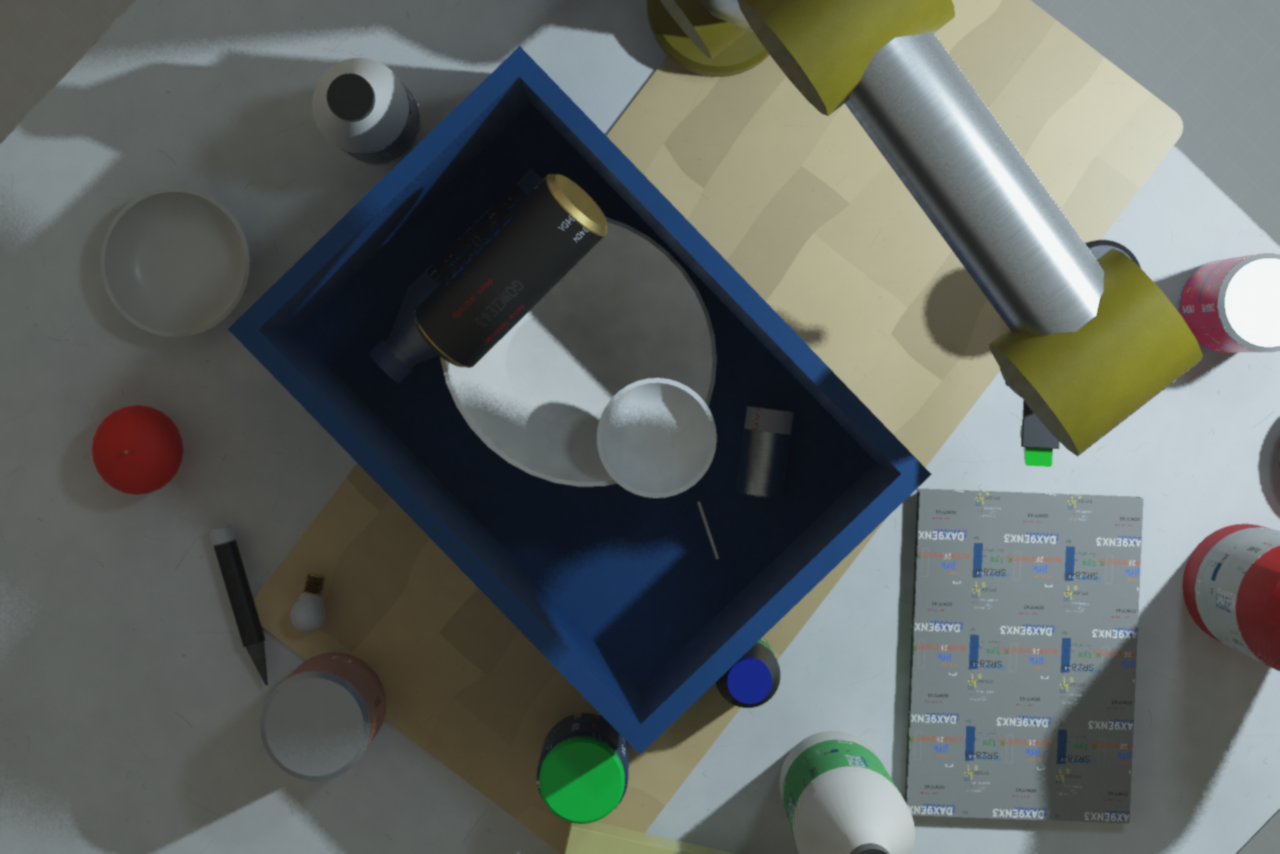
depth at the can at (510, 271): 1.54 meters
depth at the point at (813, 834): 1.53 meters
depth at the jar at (583, 768): 1.62 meters
depth at the bulb at (310, 605): 1.71 meters
depth at the point at (983, 807): 1.72 meters
depth at the point at (335, 177): 1.72 meters
